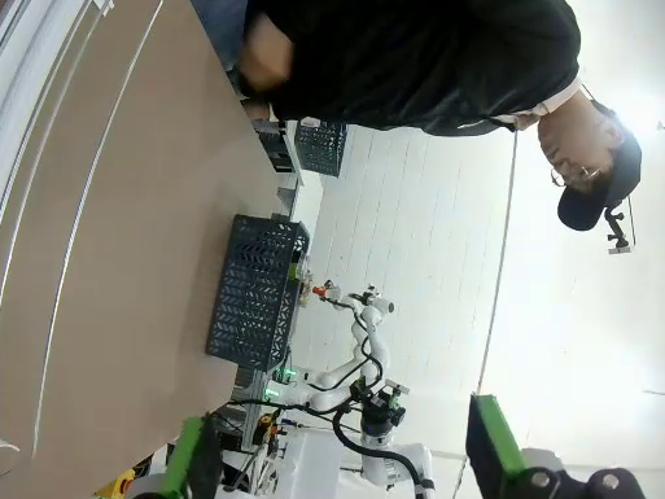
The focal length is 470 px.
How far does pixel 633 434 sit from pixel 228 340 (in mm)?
5025

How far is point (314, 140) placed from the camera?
1.377 m

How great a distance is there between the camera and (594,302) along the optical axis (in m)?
4.442

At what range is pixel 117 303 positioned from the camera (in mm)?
487

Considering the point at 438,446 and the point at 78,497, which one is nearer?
the point at 78,497

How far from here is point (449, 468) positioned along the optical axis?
14.338 ft

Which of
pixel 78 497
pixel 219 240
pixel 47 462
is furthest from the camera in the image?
pixel 219 240

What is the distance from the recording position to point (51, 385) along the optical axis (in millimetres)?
368

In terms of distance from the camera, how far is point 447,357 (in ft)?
15.151

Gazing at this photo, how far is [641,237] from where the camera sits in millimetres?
4368

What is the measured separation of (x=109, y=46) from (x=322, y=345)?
4.018 meters

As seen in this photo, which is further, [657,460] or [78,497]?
[657,460]

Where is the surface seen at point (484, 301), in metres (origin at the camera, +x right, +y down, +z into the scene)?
(1.578, 0.524, 4.676)

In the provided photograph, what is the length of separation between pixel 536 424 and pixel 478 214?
231.2cm

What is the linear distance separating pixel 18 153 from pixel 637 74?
20.191 feet

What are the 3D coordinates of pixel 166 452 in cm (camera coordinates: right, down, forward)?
(-42.0, 50.6, 105.2)

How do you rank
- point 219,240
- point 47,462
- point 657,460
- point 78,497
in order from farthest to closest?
point 657,460 → point 219,240 → point 78,497 → point 47,462

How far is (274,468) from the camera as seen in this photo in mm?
2733

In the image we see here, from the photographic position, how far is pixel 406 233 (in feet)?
16.060

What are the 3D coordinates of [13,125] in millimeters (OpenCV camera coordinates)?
(-220, -91, 266)

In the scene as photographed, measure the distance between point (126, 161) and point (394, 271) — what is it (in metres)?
4.477

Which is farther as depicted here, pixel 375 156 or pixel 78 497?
pixel 375 156

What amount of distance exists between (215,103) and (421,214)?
14.456 ft
